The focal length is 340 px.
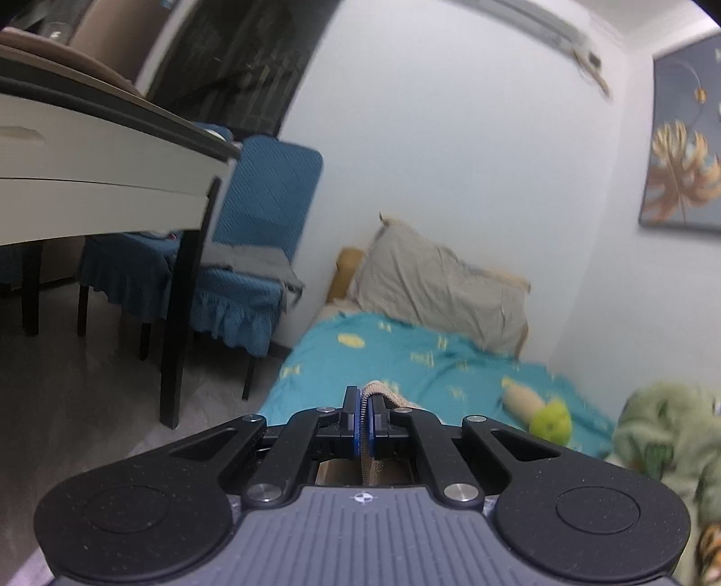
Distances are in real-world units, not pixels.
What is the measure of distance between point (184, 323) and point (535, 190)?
1.460m

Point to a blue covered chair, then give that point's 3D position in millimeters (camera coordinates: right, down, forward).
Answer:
(256, 243), at (-469, -312, 1376)

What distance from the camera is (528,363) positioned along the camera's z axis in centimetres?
124.9

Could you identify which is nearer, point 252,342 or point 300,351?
point 300,351

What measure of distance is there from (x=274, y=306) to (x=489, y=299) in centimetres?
78.1

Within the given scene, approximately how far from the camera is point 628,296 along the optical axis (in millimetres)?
1059

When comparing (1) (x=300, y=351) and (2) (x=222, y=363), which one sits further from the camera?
(2) (x=222, y=363)

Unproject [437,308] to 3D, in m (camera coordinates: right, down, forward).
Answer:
(0.257, -0.027, 1.184)

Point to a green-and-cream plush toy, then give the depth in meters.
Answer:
(540,414), 0.652 meters

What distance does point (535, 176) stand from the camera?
50.45 inches

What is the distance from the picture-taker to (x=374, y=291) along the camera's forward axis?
120.4cm

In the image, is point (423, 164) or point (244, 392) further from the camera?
point (423, 164)

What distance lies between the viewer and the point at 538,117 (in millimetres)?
1226

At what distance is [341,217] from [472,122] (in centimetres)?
73.6

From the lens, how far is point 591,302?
1258mm

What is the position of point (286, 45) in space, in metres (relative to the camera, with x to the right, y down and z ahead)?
(-0.414, -1.413, 1.299)

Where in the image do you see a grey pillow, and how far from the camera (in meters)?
[441,288], 1.192 meters

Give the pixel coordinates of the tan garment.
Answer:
(383, 392)

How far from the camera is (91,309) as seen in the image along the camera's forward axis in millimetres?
1216

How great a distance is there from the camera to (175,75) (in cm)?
134.9

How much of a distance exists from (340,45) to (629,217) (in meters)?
1.557

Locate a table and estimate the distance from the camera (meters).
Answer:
(104, 189), 0.350 meters
